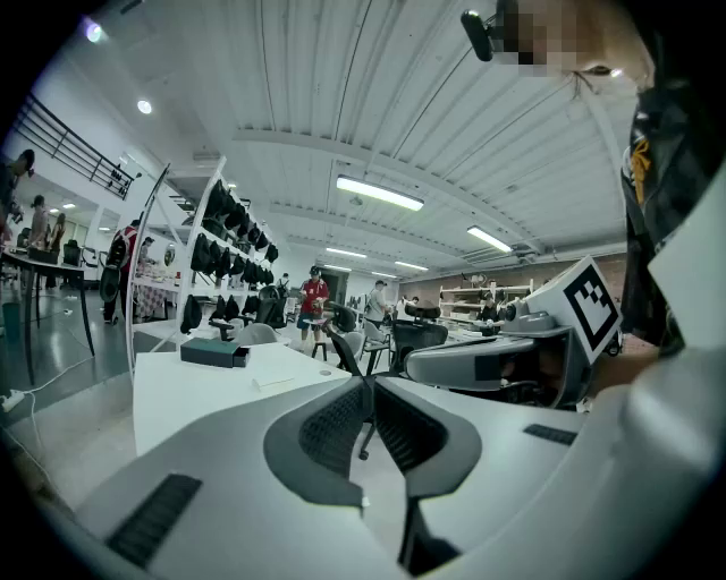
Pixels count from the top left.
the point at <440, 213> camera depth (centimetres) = 280.5
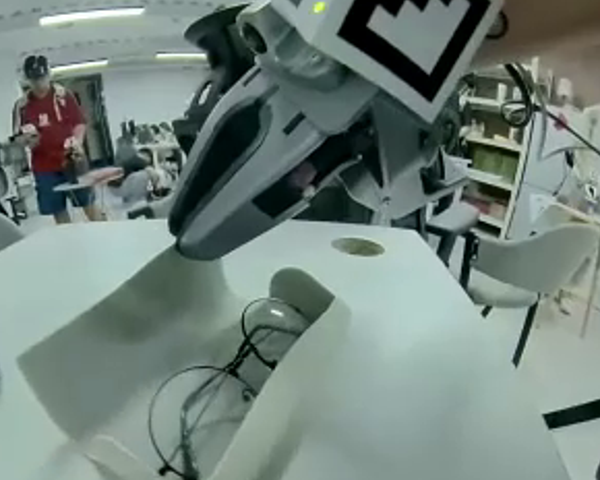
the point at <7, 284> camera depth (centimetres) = 25.4
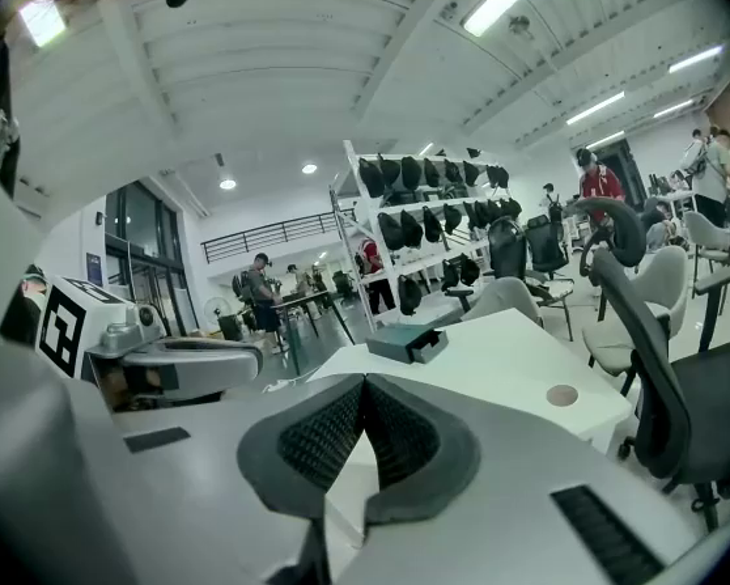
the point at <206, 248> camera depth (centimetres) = 593.5
